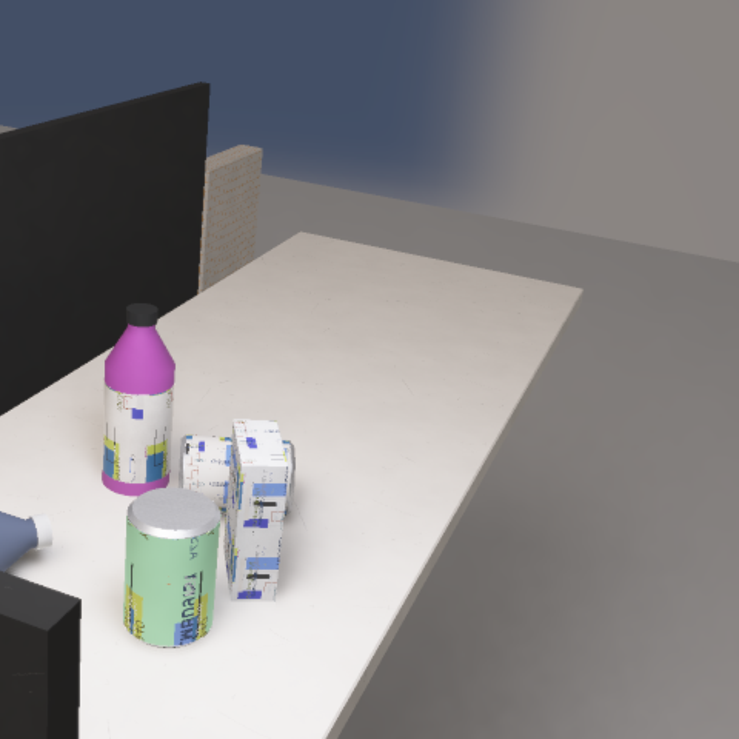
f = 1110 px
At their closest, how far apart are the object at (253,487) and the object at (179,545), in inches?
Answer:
1.0
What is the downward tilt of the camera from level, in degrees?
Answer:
23
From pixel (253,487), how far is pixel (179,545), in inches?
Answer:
3.6
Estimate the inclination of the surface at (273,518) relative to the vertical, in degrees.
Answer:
0
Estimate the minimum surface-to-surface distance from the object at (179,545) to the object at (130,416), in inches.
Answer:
6.7
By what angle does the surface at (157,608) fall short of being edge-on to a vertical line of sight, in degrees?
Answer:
0
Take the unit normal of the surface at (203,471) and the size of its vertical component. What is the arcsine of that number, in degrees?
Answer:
32
